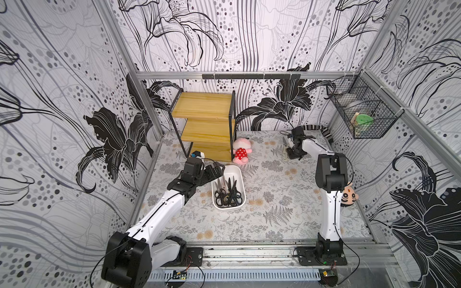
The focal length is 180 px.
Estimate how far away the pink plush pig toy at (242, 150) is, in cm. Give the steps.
Opposite edges: (242, 137), (242, 163)
Real size ≈ 16.4 cm
Size in pixels = 163 − 137 = 26 px
Depth = focal length × real size ÷ size in pixels = 180 × 16.4 ÷ 26 = 113.5 cm
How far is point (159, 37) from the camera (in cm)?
81.4
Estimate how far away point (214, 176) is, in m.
0.73
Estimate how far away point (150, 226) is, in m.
0.45
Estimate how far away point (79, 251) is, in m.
0.65
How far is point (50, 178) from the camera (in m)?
0.53
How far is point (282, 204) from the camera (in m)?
0.90
